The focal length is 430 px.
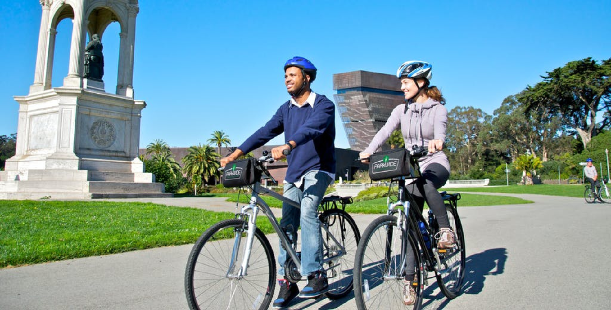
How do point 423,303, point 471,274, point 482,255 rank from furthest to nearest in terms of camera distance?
1. point 482,255
2. point 471,274
3. point 423,303

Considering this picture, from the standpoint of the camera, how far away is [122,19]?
2194cm

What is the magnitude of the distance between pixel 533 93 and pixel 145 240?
65755 mm

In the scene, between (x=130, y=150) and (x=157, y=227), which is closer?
(x=157, y=227)

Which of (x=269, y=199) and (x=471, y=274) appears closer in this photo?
(x=471, y=274)

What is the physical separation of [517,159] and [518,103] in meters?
13.8

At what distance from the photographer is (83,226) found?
7.71 meters

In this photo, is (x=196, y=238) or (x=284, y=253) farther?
(x=196, y=238)

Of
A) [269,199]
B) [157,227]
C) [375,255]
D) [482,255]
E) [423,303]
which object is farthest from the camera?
[269,199]

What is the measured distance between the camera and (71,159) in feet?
59.0

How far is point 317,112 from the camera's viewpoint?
343 centimetres

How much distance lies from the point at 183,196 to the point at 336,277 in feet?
75.4

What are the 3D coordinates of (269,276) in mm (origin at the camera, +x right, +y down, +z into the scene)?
(-260, 888, 3137)

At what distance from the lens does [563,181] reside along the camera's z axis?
6519 centimetres

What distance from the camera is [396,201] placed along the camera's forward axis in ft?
10.2

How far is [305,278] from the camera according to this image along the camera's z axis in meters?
4.07

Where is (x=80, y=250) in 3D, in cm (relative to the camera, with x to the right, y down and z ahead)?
(-278, 119, 532)

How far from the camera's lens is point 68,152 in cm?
1820

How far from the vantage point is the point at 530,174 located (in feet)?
210

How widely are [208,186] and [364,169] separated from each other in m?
30.8

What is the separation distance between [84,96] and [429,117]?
18.9 metres

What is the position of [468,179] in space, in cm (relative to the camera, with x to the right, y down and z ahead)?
(2757, 407, 7269)

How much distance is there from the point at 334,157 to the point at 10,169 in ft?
68.2
